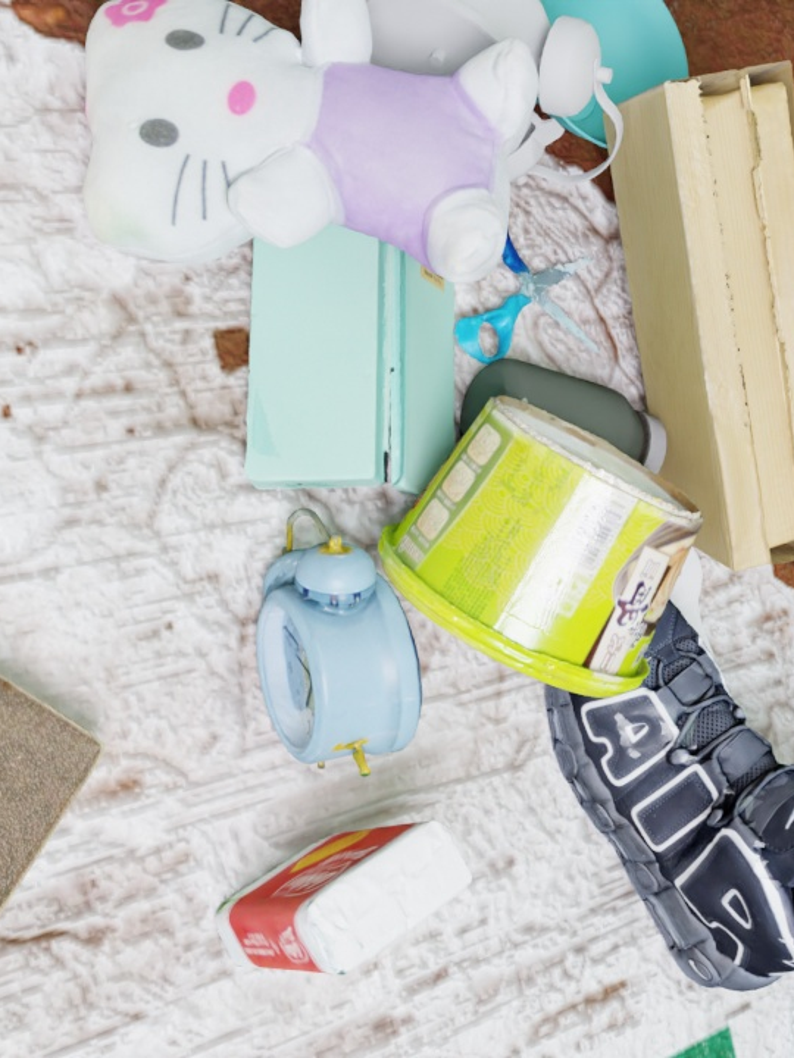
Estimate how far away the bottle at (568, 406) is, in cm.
73.9
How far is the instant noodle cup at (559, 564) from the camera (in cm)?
65.1
